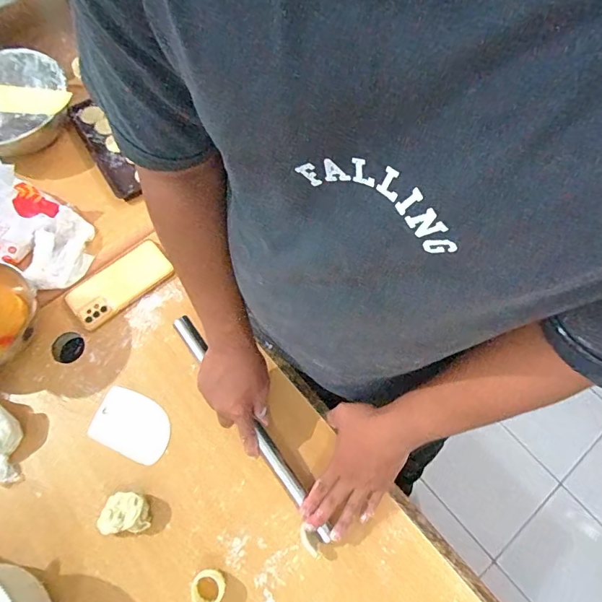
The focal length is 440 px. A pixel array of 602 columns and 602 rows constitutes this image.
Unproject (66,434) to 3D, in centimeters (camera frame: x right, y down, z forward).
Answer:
(-33.6, 19.0, 63.5)

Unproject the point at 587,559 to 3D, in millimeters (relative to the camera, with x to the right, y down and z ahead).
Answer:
(789, 712, 1225)

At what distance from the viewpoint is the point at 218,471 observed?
24.16 inches

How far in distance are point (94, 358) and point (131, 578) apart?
0.30 metres

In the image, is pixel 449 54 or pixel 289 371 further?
pixel 289 371

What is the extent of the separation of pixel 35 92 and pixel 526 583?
1.63m

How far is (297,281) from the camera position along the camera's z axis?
340 mm

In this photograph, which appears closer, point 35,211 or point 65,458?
point 65,458

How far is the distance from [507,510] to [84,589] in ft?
3.82

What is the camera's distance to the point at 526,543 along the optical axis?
1240 millimetres

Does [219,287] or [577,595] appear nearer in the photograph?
[219,287]

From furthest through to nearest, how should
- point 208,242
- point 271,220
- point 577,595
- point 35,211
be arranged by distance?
1. point 577,595
2. point 35,211
3. point 208,242
4. point 271,220

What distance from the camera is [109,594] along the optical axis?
565 millimetres

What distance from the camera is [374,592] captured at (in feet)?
1.85

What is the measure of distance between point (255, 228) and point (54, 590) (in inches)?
22.00

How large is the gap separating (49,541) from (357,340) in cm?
51.9

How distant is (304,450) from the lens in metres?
0.63

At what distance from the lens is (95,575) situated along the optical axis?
1.881 feet

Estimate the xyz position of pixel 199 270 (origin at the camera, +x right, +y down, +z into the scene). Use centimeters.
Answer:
(-11.0, -3.3, 48.2)

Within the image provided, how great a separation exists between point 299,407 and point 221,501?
0.536 feet

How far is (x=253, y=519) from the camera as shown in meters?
0.59

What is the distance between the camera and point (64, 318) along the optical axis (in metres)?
0.69

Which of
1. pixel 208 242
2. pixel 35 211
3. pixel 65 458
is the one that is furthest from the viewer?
pixel 35 211
